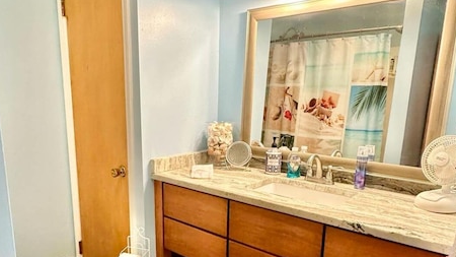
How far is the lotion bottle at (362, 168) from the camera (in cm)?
165.9
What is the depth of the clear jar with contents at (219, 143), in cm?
207.6
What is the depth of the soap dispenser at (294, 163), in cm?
185.8
